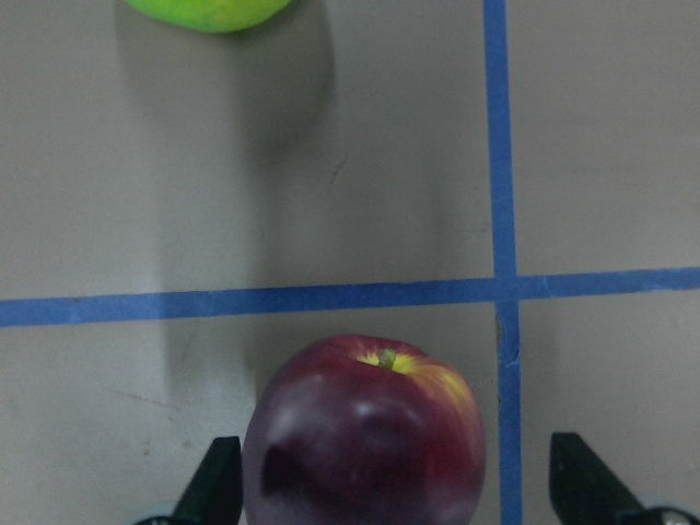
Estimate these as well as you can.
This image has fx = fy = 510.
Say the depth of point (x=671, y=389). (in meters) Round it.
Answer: Its depth is about 0.23 m.
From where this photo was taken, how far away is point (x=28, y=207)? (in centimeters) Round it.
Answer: Roughly 18 cm.
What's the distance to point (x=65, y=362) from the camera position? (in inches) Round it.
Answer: Looks like 7 in.
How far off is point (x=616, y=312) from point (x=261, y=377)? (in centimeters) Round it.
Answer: Estimated: 15 cm.
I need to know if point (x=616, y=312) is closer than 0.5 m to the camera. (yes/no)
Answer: yes
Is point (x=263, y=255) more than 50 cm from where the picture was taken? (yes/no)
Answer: no
